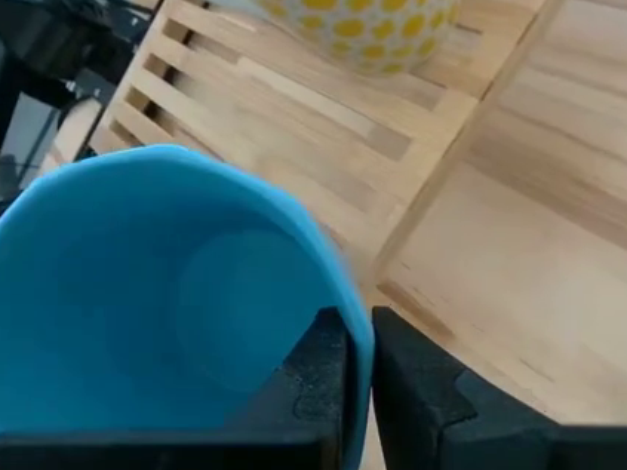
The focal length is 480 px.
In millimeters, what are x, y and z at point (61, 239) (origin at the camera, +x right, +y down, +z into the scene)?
(-66, 1, 127)

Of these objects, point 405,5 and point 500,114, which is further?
point 500,114

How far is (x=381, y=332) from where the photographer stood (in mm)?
91

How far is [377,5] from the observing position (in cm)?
17.2

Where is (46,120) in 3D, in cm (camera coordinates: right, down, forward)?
(-45.7, -19.5, 82.9)

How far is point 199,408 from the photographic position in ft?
0.519

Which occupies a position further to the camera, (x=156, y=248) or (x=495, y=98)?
(x=495, y=98)

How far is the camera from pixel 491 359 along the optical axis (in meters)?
0.338

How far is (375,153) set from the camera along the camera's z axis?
0.739 feet

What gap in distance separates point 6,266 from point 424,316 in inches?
12.00

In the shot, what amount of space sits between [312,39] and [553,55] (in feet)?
0.822

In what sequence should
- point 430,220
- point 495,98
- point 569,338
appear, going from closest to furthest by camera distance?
point 495,98 < point 569,338 < point 430,220

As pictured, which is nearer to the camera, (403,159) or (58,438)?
(58,438)

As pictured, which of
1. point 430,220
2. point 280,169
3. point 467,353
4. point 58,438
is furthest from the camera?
point 430,220

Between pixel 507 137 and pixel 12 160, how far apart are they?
797mm

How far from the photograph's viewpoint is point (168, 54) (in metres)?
0.336

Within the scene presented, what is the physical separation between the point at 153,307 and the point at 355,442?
0.324ft

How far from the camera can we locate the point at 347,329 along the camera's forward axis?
3.60 inches

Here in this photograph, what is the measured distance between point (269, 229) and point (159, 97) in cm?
22.1

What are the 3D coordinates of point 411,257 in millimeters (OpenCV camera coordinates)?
(79, 18, 387)

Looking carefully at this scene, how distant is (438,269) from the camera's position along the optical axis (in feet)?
1.222

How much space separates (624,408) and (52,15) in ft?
1.981

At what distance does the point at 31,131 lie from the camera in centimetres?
81.7
